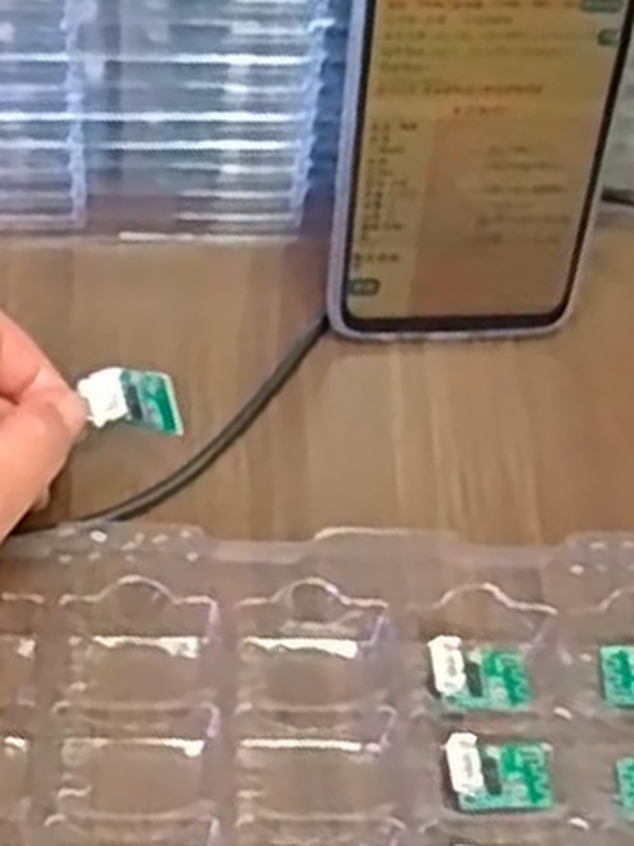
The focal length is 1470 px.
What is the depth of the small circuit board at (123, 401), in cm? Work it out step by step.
Edge pixels: (78, 396), (178, 404)
Physical span: about 2.8 cm
Span in pixels = sqrt((178 - 78)^2 + (404 - 396)^2) = 100 px
Depth = focal length * physical span / span in pixels = 1470 * 2.8 / 100 = 41.2 cm
